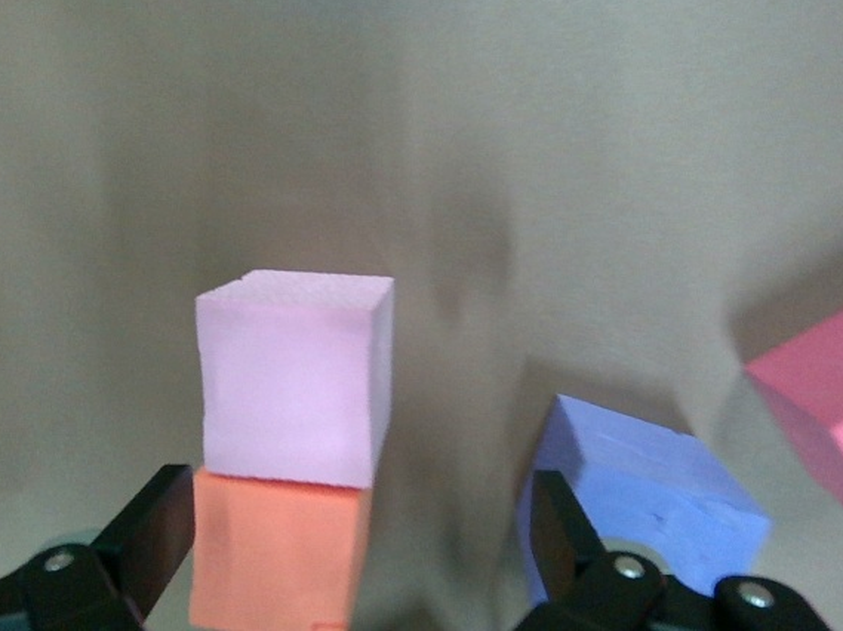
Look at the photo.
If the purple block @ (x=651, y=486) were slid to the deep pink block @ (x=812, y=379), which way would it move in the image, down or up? Up
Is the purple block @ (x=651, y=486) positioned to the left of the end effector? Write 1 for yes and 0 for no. 0
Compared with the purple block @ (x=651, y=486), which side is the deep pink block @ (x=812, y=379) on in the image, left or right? Right
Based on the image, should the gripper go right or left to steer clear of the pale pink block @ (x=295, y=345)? Right
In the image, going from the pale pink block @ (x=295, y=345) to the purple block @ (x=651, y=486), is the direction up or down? Down
